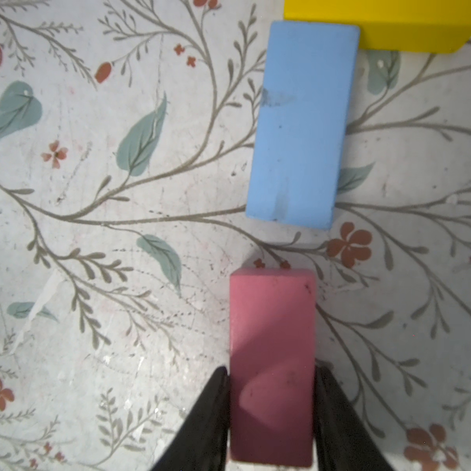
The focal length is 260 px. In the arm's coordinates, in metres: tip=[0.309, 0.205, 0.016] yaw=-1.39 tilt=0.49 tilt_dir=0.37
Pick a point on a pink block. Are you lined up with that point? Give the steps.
Pink block: at (272, 366)
Going straight down, the gripper lands at: (276, 381)
Offset right in the picture ≈ -0.001 m
Offset up in the picture ≈ 0.008 m
Picture right, in the arm's axes = (cos(yaw), sin(yaw)) = (cos(-1.39), sin(-1.39)) = (0.180, -0.984)
Picture up, in the arm's axes = (-sin(yaw), cos(yaw)) = (0.984, 0.180)
Move = offset right × picture right + offset up × picture up = -0.001 × (0.180, -0.984) + 0.008 × (0.984, 0.180) = (0.008, 0.002) m
New position = tip + move = (0.309, 0.205) + (0.008, 0.002) = (0.317, 0.207) m
Distance to move = √(0.008² + 0.002²) = 0.008 m
Lined up (within 0.02 m)? 0.008 < 0.02, so yes
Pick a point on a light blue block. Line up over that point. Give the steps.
Light blue block: at (303, 122)
Going straight down, the gripper lands at: (276, 381)
Offset right in the picture ≈ 0.009 m
Offset up in the picture ≈ 0.083 m
Picture right, in the arm's axes = (cos(yaw), sin(yaw)) = (cos(-1.39), sin(-1.39)) = (0.180, -0.984)
Picture up, in the arm's axes = (-sin(yaw), cos(yaw)) = (0.984, 0.180)
Move = offset right × picture right + offset up × picture up = 0.009 × (0.180, -0.984) + 0.083 × (0.984, 0.180) = (0.083, 0.006) m
New position = tip + move = (0.309, 0.205) + (0.083, 0.006) = (0.392, 0.211) m
Distance to move = √(0.083² + 0.006²) = 0.083 m
Lined up to begin with (within 0.02 m)? 0.083 ≥ 0.02, so no
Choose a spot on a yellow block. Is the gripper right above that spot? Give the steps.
Yellow block: at (382, 24)
Going straight down, the gripper lands at: (276, 381)
Offset right in the picture ≈ 0.034 m
Offset up in the picture ≈ 0.111 m
Picture right, in the arm's axes = (cos(yaw), sin(yaw)) = (cos(-1.39), sin(-1.39)) = (0.180, -0.984)
Picture up, in the arm's axes = (-sin(yaw), cos(yaw)) = (0.984, 0.180)
Move = offset right × picture right + offset up × picture up = 0.034 × (0.180, -0.984) + 0.111 × (0.984, 0.180) = (0.115, -0.013) m
New position = tip + move = (0.309, 0.205) + (0.115, -0.013) = (0.424, 0.192) m
Distance to move = √(0.115² + (-0.013)²) = 0.116 m
Lined up (within 0.02 m)? 0.116 ≥ 0.02, so no
